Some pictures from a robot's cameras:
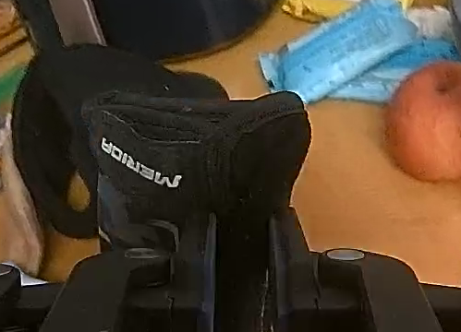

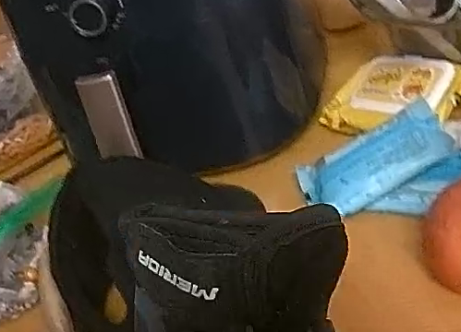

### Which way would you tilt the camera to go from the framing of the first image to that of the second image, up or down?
Up.

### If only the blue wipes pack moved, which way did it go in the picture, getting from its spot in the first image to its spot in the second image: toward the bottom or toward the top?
Toward the bottom.

